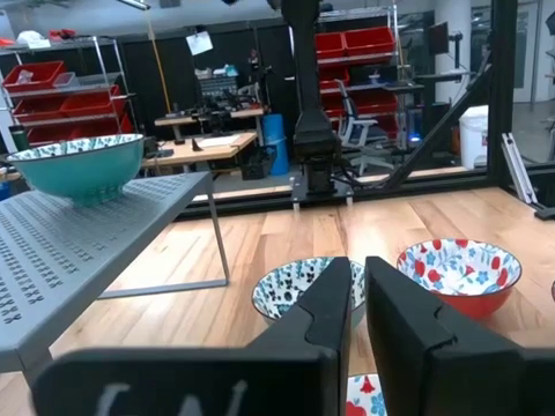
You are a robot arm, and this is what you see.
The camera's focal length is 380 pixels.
**Question:** Please say if the red-flowered mini bowl at (x=467, y=270) is on the left or right of the tool.
**Answer:** Right.

**Question:** Is the teal bowl at (x=80, y=169) positioned less than 700 millimeters from the arm's fingertips? (Y/N)
**Answer:** Y.

**Question:** What is the depth value of the red-flowered mini bowl at (x=467, y=270)? Give it in millimetres.
**Answer:** 424 millimeters.

